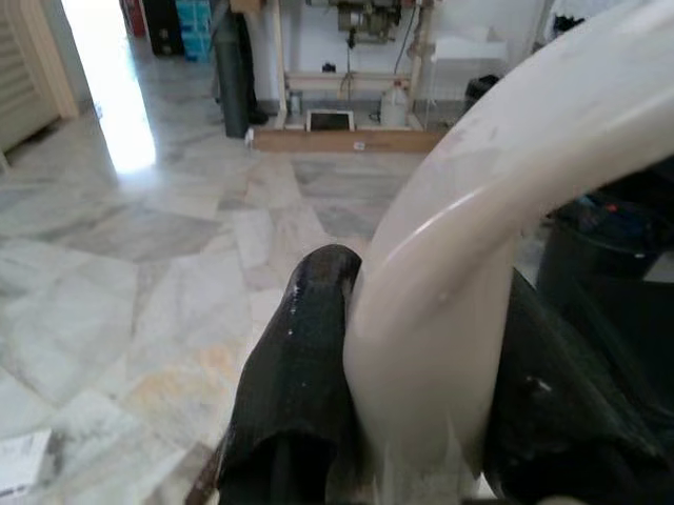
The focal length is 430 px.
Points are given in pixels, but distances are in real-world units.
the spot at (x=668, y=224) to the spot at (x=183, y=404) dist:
120.1 centimetres
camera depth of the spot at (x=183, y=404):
89.4 centimetres
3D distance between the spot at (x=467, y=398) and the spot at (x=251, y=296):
113.7 centimetres
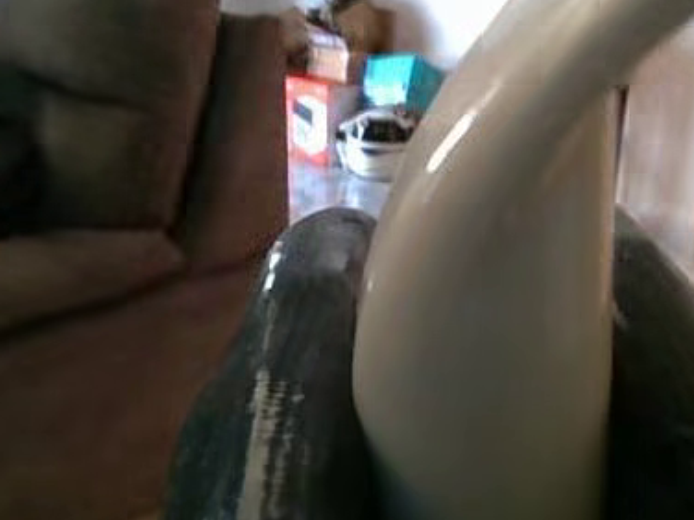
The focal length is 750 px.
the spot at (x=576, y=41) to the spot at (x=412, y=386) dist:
3.2 centimetres
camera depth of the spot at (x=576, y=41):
6.3 centimetres
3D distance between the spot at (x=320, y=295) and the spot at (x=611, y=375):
2.6 centimetres
